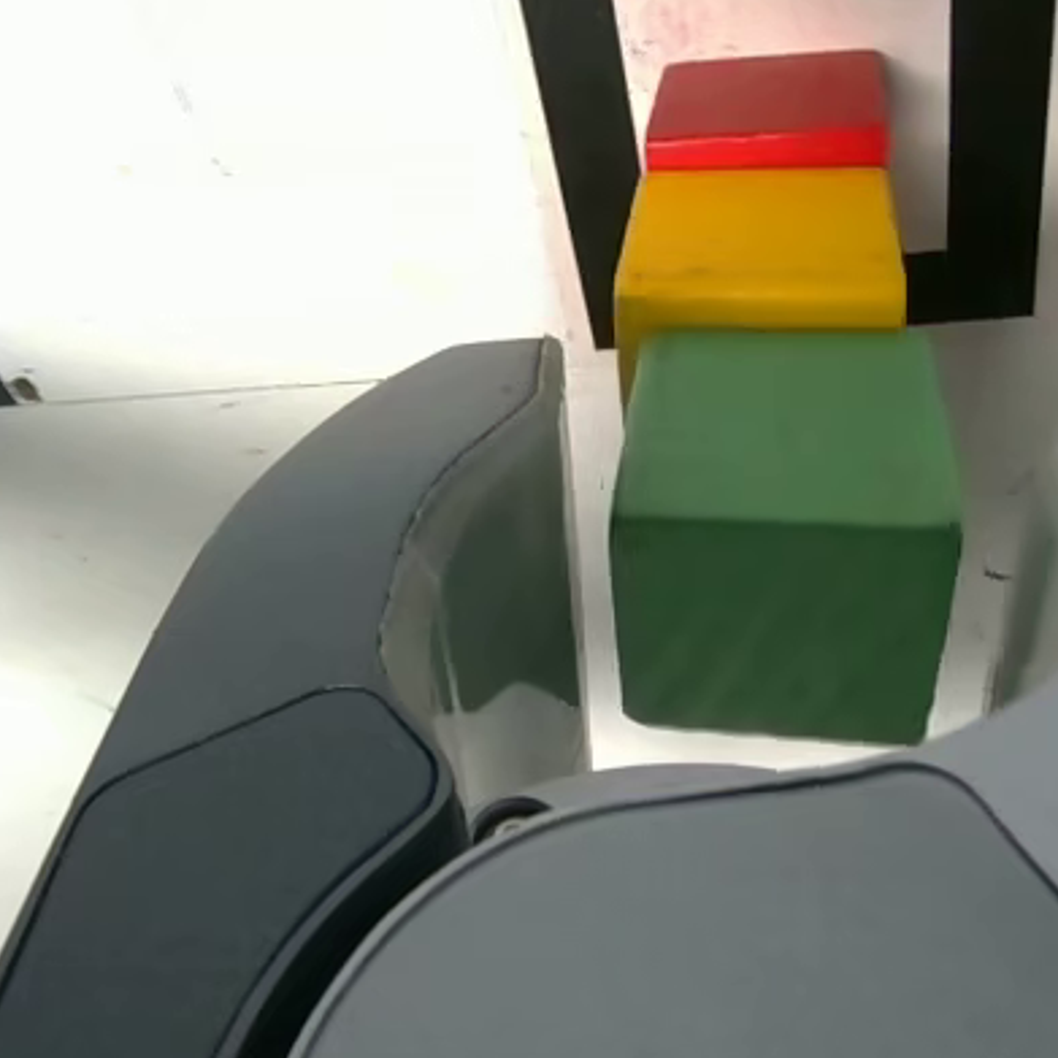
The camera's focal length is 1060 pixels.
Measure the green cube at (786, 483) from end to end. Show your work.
Actual size: about 5.2 cm
Opposite edges: (786, 334), (786, 734)
Apparent size = 734 - 334 = 400 px
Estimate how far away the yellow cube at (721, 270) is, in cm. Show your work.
Actual size: about 4.1 cm
Opposite edges: (616, 288), (896, 241)
Apparent size = sqrt((896 - 616)^2 + (288 - 241)^2) = 284 px
Depth = focal length * actual size / apparent size = 1060 * 4.1 / 284 = 15.3 cm
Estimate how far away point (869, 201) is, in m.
0.162
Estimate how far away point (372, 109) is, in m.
0.225
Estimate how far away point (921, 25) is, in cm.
19.6
